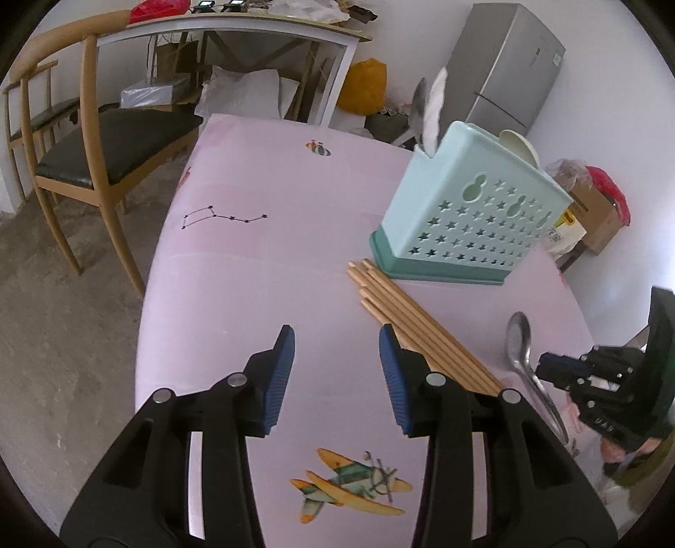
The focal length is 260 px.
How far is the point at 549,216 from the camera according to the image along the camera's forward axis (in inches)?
7.70

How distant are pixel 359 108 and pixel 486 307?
62.81 inches

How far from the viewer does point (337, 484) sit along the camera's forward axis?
10.6cm

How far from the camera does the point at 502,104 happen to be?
1.25m

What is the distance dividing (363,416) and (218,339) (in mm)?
100

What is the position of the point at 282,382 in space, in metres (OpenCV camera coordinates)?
(-0.021, 0.042, 0.087)

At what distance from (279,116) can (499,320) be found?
1.41m

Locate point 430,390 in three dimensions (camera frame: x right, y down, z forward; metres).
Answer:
(0.028, 0.037, 0.070)

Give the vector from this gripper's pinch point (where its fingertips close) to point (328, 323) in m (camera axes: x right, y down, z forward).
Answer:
(-0.007, 0.003, 0.045)

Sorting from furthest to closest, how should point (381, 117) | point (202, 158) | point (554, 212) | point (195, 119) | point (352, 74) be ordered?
1. point (381, 117)
2. point (352, 74)
3. point (195, 119)
4. point (202, 158)
5. point (554, 212)

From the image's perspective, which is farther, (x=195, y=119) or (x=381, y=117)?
(x=381, y=117)

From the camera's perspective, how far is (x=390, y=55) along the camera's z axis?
4.750ft

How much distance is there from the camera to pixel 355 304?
0.19m

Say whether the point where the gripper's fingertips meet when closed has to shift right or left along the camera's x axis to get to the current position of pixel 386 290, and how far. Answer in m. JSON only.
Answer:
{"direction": "right", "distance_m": 0.039}

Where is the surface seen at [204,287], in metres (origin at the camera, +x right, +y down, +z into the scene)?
(-0.093, 0.013, 0.162)

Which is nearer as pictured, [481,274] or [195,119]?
[481,274]

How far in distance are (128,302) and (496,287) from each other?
83.4 centimetres

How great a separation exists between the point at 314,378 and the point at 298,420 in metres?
0.03

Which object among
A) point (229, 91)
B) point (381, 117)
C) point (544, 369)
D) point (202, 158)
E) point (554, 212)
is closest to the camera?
point (544, 369)

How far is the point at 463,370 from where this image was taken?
0.17 meters

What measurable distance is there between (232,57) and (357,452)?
2000 mm

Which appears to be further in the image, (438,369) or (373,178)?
(373,178)

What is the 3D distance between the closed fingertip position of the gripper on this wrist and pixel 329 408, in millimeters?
48

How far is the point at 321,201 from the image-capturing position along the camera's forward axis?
10.59 inches

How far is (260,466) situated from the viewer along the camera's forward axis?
0.10m

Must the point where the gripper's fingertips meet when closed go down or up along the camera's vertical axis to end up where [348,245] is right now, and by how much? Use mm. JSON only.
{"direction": "up", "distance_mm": 56}

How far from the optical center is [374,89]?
138.1 centimetres
